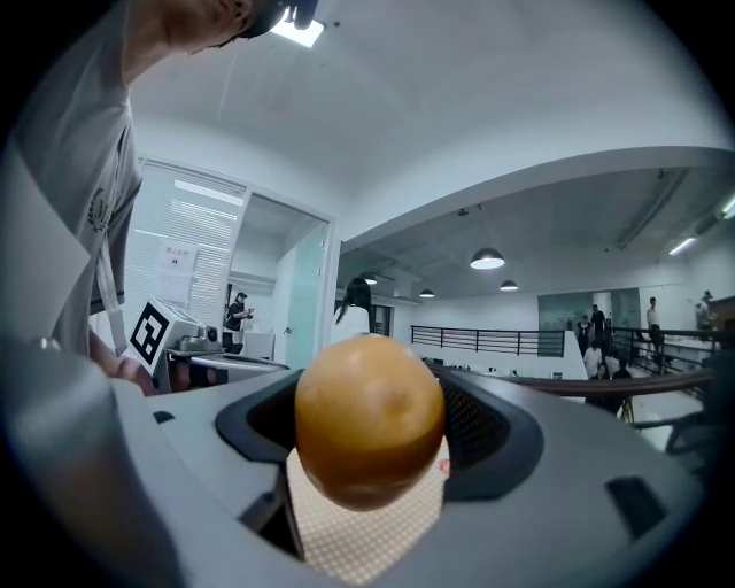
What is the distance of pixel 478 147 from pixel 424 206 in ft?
2.023

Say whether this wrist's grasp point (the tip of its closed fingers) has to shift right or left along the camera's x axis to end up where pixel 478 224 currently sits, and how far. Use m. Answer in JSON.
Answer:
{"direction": "right", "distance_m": 2.433}

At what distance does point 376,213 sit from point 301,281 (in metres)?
1.328

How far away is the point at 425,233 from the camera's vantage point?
418.6 centimetres

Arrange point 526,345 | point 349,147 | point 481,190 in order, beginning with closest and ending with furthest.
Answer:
1. point 481,190
2. point 349,147
3. point 526,345

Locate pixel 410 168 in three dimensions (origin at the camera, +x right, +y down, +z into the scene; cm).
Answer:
(36.1, -115.7, 142.0)

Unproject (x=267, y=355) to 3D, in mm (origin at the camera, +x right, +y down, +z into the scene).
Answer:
(-2286, 1425, 3260)

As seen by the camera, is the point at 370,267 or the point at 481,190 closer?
the point at 481,190

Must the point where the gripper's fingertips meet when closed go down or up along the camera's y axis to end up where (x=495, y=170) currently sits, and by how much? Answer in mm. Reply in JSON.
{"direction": "up", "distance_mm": 807}

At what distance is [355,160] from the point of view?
87.21 inches

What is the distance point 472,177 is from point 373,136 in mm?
1676

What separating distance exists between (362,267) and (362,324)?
15.443 ft

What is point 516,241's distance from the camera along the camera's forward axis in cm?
372.7

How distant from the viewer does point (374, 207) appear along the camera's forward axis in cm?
170.5

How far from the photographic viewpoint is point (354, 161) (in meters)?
2.217

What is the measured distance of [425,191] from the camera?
1231mm

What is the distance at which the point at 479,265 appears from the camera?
2.452 meters

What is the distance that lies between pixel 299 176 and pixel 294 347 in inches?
84.12

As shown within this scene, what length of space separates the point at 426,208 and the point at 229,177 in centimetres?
181.3

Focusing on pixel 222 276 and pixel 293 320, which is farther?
pixel 293 320

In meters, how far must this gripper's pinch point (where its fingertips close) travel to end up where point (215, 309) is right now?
1.632

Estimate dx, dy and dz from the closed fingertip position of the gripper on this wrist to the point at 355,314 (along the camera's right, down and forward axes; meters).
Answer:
(-0.124, 0.134, 1.201)

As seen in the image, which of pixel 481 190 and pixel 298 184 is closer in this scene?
pixel 481 190

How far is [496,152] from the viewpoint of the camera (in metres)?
0.813

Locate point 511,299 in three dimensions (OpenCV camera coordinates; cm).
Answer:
(477.9, 32.4, 497.9)

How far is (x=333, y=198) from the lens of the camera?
1.974 meters

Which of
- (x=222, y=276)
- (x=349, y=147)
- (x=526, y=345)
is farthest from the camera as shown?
(x=526, y=345)
